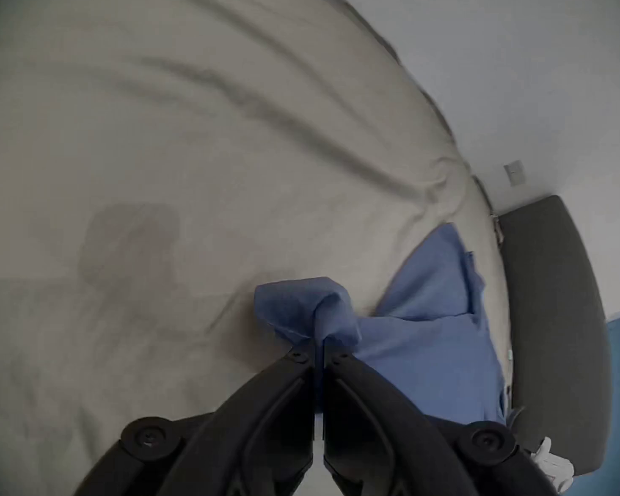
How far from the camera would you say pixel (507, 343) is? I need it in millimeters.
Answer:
The camera is 697mm from pixel (507, 343).
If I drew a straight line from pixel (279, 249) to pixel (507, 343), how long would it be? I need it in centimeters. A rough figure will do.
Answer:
About 104cm.
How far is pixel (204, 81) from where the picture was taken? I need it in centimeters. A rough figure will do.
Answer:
About 14cm from the camera.
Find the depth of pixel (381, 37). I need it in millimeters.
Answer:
The depth is 749mm.
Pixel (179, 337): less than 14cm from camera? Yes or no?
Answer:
yes
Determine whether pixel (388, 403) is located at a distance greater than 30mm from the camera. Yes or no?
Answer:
yes
